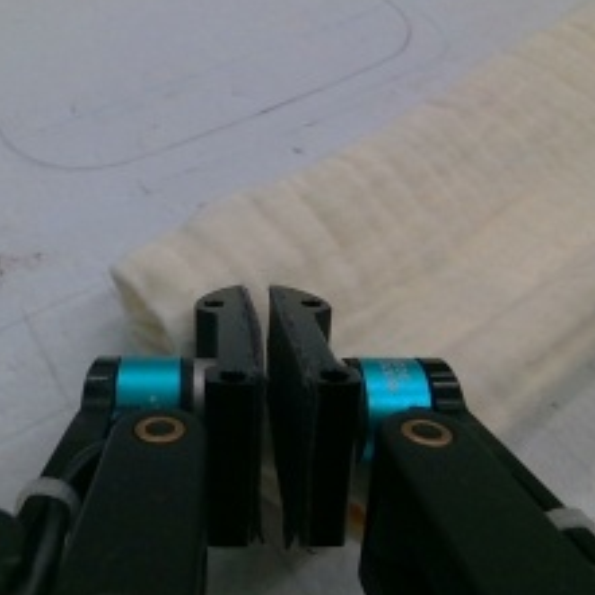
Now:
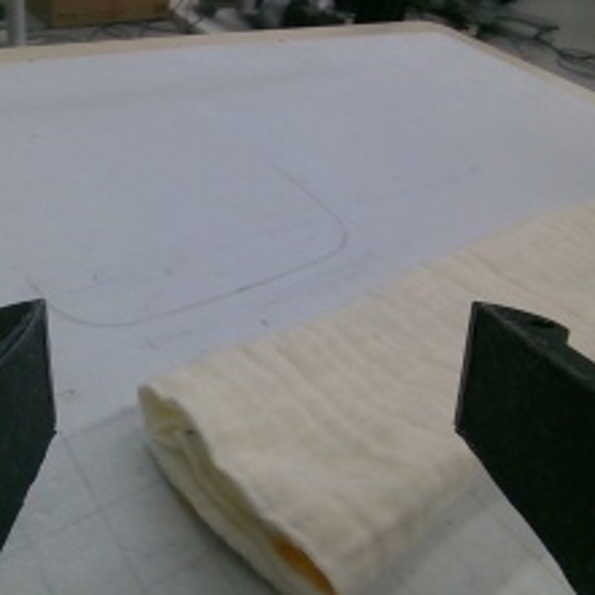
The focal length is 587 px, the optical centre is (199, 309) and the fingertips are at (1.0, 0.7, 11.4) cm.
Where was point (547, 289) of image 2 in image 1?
out of view
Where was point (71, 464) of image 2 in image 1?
[34, 348]
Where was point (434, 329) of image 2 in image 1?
[521, 159]
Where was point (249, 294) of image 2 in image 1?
[276, 116]
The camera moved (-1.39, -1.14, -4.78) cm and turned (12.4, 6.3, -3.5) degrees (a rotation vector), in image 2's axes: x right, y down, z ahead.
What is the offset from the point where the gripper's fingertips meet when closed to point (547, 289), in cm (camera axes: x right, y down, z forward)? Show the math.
In image 1: out of view, so can't triangulate
Depth by eye ≈ 22.9 cm
Right of the camera = (x − centre x) × depth / focal length = (547 − 199) × 22.9 / 587 = 13.6 cm
Down from the camera = (y − centre y) × depth / focal length = (289 − 309) × 22.9 / 587 = -0.8 cm
Offset = (right, down, depth) − fingertips = (13.6, -0.8, 22.9) − (1.0, 0.7, 11.4) = (12.6, -1.5, 11.5) cm
Is that point where the fingertips would close? no
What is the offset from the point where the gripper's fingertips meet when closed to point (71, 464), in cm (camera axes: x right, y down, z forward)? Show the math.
In image 1: (34, 348)
Lens distortion: small
Without the rotation = (34, 348) rotated by (-12.4, -6.3, 3.5) degrees = (-53, 471)
Shift in x = -53 − 71 = -124 px
Pixels from centre = -53 − 199 = -252 px
Depth = (focal length × move right − pixels from centre × move ahead) / shift = (587 × (-1.39) − (-252) × (-4.78)) / (-124) = (-815.93 − 1204.56) / (-124) = -2020.49 / (-124) = 16.3 cm
Right of the camera = (x − centre x) × depth / focal length = (71 − 199) × 16.3 / 587 = -3.6 cm
Down from the camera = (y − centre y) × depth / focal length = (464 − 309) × 16.3 / 587 = 4.3 cm
Offset = (right, down, depth) − fingertips = (-3.6, 4.3, 16.3) − (1.0, 0.7, 11.4) = (-4.6, 3.6, 4.9) cm
Is that point where the fingertips would close? no
